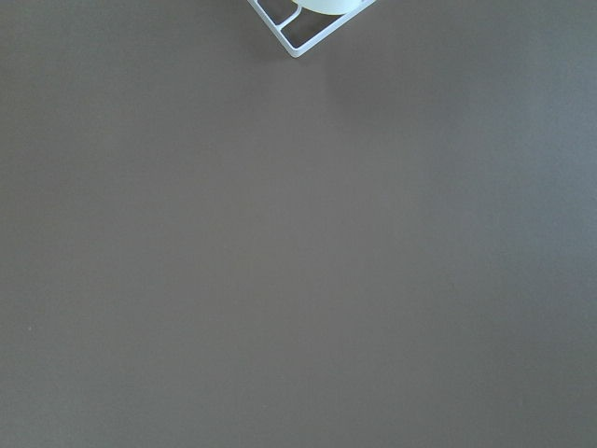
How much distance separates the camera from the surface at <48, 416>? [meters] 0.353 m.
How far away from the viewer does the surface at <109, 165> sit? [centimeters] 36.8 cm.
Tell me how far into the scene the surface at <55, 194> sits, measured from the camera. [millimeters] 365 mm.
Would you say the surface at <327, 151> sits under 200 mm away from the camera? No.
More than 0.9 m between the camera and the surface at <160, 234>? No.
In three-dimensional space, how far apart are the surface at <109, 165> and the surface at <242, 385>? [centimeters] 21.7 cm.
